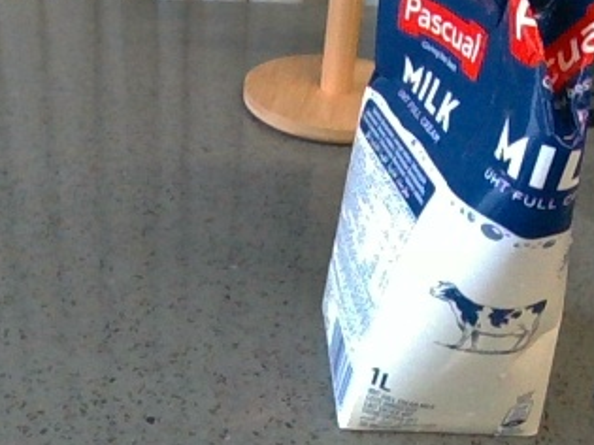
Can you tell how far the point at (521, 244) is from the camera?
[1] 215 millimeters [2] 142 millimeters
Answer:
[1] 215 millimeters
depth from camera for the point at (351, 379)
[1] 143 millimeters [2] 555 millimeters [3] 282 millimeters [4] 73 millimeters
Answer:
[3] 282 millimeters
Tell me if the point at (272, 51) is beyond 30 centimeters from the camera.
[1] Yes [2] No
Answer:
[1] Yes
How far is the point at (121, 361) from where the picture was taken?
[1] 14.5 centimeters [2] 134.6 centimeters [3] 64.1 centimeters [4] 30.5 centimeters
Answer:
[4] 30.5 centimeters
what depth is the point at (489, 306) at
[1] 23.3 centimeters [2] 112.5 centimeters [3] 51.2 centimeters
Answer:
[1] 23.3 centimeters
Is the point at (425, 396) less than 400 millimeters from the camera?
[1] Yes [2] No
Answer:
[1] Yes
